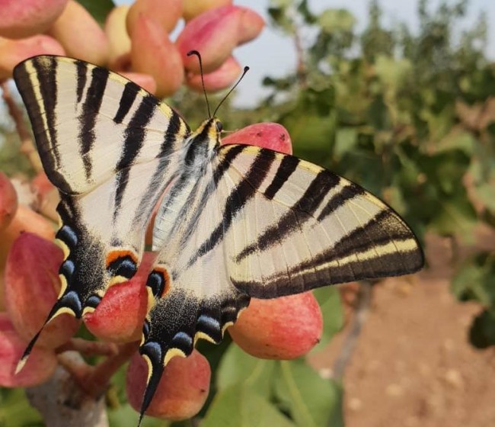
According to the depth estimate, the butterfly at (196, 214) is 176 mm from the camera.
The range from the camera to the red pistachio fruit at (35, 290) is 170 mm.
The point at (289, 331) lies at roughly 168 mm from the camera.
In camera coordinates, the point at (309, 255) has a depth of 168 mm.
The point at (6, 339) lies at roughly 175 mm from the camera.
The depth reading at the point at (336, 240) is 167 mm.
